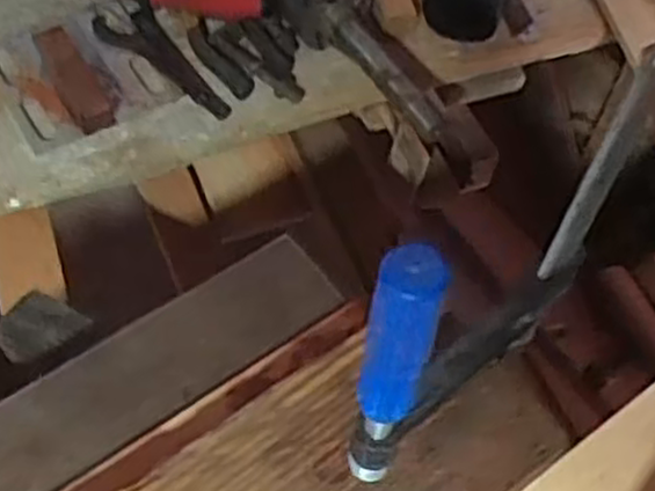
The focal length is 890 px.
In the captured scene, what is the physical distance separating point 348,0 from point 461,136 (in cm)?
21.3

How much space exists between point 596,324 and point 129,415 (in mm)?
980

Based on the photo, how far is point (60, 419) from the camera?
0.514 metres

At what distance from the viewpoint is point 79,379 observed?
0.527 m

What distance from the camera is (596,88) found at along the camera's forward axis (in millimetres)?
1434

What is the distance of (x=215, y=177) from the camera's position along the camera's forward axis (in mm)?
939

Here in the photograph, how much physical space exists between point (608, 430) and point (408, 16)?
17.64 inches

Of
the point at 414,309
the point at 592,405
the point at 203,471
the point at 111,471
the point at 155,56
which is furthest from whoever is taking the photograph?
the point at 592,405

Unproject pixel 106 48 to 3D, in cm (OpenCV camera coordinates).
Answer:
(-20.1, -17.9, 80.3)

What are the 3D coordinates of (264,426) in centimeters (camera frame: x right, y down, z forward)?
(-3.3, 9.4, 46.0)

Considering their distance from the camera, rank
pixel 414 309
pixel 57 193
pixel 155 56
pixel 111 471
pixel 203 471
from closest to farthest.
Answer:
pixel 414 309 < pixel 203 471 < pixel 111 471 < pixel 57 193 < pixel 155 56

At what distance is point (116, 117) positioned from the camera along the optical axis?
30.01 inches

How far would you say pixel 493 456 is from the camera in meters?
0.464

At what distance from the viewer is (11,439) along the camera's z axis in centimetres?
50.4

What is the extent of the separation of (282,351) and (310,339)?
0.73 inches

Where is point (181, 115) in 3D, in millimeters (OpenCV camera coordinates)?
(-127, -113, 769)

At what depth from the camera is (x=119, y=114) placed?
75.8cm

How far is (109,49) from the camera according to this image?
31.56 inches

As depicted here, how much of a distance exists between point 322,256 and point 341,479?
551 millimetres

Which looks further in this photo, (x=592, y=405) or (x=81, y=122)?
(x=592, y=405)

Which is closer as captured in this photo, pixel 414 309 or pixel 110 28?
pixel 414 309

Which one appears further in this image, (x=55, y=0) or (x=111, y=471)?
(x=55, y=0)

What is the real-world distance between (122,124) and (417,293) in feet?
1.670
